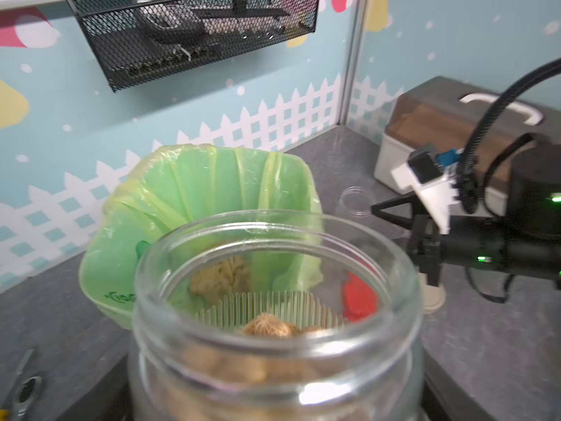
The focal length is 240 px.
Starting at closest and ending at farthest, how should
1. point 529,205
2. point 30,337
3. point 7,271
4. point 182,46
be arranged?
point 529,205 → point 182,46 → point 30,337 → point 7,271

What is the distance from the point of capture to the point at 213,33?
1.134ft

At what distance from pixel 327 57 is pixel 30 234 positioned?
851 millimetres

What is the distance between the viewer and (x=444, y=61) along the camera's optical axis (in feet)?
1.90

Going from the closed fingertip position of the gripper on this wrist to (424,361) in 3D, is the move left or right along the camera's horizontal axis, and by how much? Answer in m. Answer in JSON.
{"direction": "right", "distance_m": 0.048}

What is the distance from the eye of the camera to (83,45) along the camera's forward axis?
375 millimetres

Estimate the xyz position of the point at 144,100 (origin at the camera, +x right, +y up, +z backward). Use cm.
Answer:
(-28.5, 21.6, -47.3)

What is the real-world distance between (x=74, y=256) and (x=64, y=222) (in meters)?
0.07

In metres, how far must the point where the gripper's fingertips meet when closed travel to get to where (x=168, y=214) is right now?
0.25

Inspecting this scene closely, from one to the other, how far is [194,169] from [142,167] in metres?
0.06

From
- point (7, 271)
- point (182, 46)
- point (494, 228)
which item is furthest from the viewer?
point (7, 271)

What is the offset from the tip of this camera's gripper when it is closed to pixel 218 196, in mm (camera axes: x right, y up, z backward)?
(-88, 67, -246)

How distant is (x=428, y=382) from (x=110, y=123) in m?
0.59

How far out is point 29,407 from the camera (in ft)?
1.11

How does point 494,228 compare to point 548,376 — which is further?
point 548,376

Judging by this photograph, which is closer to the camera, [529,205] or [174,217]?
[529,205]

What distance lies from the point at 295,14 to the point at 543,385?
2.222 ft

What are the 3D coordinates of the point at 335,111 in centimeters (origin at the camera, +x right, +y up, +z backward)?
(19.4, 33.5, -85.0)

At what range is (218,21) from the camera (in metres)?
0.35

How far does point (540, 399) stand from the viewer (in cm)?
35.9

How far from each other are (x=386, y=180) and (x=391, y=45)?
35.7 centimetres

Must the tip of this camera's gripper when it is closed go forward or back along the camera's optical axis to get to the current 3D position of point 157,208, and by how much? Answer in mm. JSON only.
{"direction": "forward", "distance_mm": 187}

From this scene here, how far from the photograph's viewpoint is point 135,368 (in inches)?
2.61

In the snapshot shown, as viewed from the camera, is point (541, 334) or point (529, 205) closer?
point (529, 205)

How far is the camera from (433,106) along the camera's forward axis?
0.48 metres

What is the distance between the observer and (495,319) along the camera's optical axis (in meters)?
0.43

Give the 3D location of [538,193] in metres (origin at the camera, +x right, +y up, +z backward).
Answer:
(0.225, 0.014, -0.214)
